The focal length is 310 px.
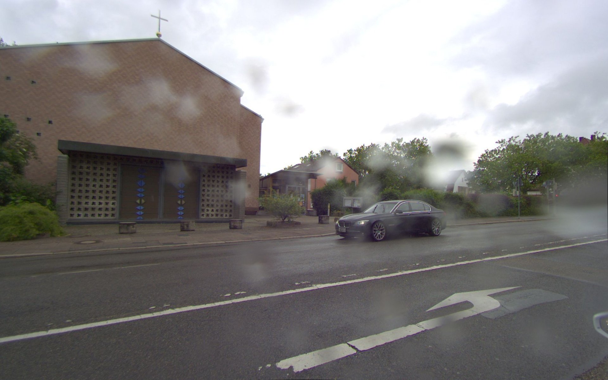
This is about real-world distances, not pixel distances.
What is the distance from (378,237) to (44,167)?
19.6 meters

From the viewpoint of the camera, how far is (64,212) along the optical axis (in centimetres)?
1522

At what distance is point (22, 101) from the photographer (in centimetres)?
1786

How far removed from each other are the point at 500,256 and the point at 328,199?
22.3 m

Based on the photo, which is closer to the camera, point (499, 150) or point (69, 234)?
point (69, 234)

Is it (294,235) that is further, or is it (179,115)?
(179,115)

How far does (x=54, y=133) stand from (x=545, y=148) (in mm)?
65363

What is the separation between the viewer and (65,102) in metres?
18.9

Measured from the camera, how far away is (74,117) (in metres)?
19.2

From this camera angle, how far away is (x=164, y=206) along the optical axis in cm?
1875

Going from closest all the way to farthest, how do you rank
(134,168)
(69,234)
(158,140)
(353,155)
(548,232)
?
(69,234) < (548,232) < (134,168) < (158,140) < (353,155)

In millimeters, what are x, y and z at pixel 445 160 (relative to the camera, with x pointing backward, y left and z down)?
(-48485, -21668, -4792)

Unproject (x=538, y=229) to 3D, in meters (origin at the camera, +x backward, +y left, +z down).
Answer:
(-13.83, -10.29, 1.57)

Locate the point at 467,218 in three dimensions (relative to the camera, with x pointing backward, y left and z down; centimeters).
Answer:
(-2098, -1085, 171)

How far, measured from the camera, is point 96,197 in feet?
55.1

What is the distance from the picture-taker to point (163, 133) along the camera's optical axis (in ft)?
72.0

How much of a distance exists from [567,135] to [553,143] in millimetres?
3307

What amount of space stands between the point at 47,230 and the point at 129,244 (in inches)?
146

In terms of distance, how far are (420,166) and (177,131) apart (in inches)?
1507

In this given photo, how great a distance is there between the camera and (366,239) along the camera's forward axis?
11306mm

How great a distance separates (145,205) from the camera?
18.2m

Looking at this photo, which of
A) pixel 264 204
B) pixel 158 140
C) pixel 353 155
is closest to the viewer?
pixel 264 204

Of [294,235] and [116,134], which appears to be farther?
[116,134]
